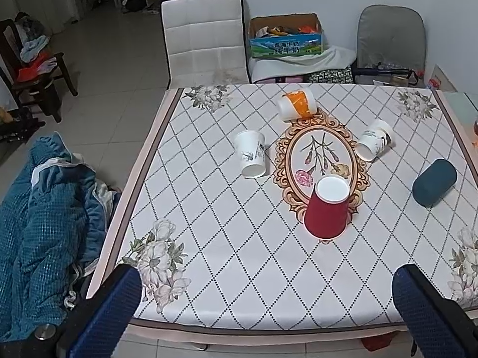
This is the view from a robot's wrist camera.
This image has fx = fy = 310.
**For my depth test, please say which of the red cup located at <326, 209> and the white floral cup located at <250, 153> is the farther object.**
white floral cup

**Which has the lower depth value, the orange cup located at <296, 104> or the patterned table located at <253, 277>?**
patterned table

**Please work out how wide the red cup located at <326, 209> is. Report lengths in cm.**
7.7

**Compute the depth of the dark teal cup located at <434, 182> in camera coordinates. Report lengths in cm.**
57.9

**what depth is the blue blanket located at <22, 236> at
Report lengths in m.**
0.898

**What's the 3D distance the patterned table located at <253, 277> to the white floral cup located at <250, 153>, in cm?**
25.6

